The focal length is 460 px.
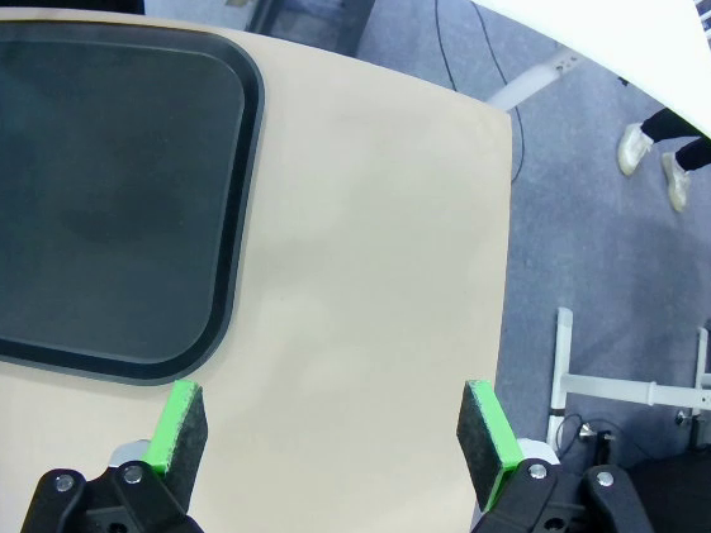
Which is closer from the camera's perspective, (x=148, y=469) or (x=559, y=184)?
(x=148, y=469)

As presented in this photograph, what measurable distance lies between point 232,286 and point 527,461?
0.243 m

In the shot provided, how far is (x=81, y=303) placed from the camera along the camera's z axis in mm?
278

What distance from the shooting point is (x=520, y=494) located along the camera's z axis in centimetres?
8.6

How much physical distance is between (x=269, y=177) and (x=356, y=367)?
0.156m

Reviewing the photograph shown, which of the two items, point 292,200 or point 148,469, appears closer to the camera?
point 148,469

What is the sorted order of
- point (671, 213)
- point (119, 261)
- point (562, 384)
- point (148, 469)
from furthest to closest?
point (671, 213)
point (562, 384)
point (119, 261)
point (148, 469)

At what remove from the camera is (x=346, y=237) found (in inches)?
13.60

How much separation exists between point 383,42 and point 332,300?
4.038ft

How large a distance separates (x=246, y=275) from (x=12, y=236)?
183 mm

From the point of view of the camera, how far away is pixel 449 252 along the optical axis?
1.215ft

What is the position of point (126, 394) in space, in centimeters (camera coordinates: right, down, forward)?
(-16.0, 8.8, 28.3)

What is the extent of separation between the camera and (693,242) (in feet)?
5.421

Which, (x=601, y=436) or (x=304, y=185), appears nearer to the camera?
(x=304, y=185)

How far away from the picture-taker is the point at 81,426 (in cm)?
26.9

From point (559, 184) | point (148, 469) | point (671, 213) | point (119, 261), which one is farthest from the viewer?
point (671, 213)

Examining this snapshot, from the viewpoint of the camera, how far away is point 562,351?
130.4 cm

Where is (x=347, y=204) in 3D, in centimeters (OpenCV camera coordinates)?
(-0.6, -4.8, 34.9)

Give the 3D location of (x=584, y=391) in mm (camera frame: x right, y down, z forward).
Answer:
(677, 364, 1195)

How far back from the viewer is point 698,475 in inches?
47.11

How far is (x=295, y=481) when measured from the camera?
0.313 m

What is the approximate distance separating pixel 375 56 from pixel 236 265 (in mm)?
1202

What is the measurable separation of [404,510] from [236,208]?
0.891 feet
